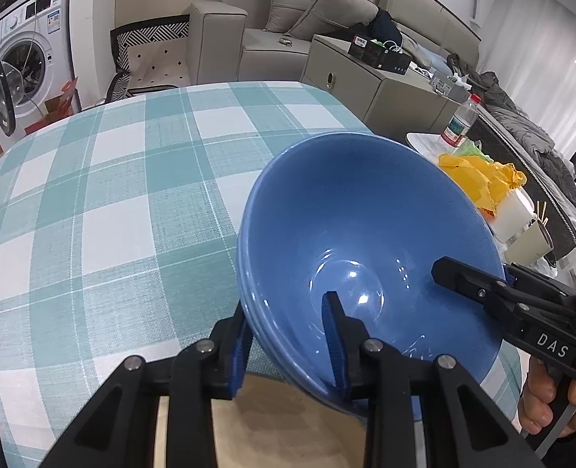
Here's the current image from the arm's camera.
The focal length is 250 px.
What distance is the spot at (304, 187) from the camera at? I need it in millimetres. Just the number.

150

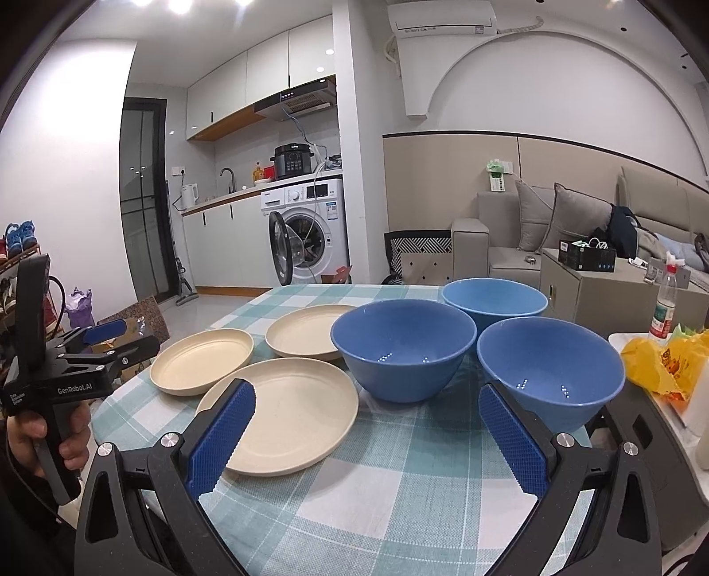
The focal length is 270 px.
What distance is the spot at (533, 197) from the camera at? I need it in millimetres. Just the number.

1397

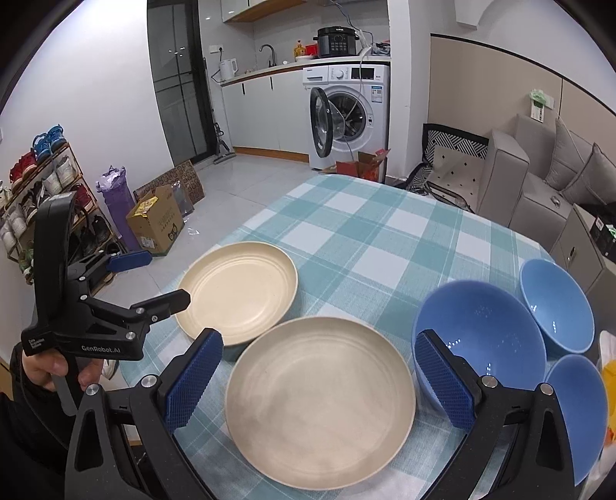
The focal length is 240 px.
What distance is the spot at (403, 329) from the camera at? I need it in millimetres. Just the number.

295

